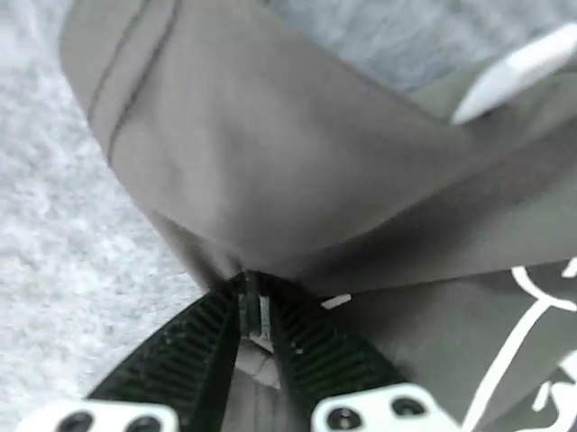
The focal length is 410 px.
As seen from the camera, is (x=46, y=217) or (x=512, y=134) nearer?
(x=512, y=134)

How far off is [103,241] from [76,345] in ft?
0.182

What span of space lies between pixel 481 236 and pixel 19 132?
0.120 m

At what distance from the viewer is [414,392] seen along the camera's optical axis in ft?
0.244

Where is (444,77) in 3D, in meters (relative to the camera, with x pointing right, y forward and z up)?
(0.034, 0.085, 0.028)

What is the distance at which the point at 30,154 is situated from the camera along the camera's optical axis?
103 mm

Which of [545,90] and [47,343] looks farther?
[47,343]

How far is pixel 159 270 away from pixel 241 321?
0.031 meters

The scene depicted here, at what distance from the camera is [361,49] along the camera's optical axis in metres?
0.084

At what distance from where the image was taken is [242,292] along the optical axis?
0.116 meters

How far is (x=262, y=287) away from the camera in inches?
4.65

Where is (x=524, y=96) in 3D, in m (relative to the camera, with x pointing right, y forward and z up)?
(0.050, 0.084, 0.024)

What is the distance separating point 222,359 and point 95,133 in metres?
0.061

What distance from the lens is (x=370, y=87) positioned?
0.087 metres

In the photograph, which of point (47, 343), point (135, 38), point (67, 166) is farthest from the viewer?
point (47, 343)

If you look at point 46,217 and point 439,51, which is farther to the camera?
point 46,217

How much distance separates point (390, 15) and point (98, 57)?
6.0 centimetres

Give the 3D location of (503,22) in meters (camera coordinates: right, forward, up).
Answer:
(0.044, 0.080, 0.037)

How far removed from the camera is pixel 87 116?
0.094 meters

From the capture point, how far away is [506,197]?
10.3 centimetres

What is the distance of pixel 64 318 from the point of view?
0.141 metres

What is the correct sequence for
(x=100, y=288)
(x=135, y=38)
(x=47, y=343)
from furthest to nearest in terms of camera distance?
1. (x=47, y=343)
2. (x=100, y=288)
3. (x=135, y=38)

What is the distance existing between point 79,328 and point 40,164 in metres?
0.066
